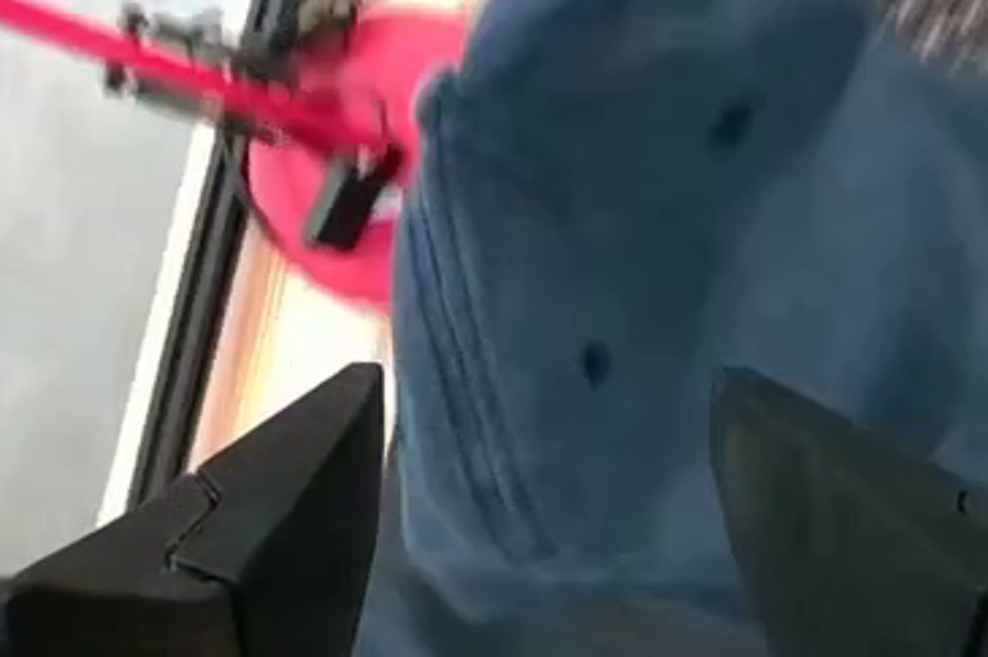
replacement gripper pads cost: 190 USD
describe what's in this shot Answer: A blue fabric cap sits between two dark gripper fingers, with bright pink equipment and a pale surface blurred behind it.
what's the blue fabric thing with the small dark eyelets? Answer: a blue cap
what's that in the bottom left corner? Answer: It's a dark gripper finger.
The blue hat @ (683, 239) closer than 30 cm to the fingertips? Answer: Yes.
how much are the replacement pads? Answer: 190 USD
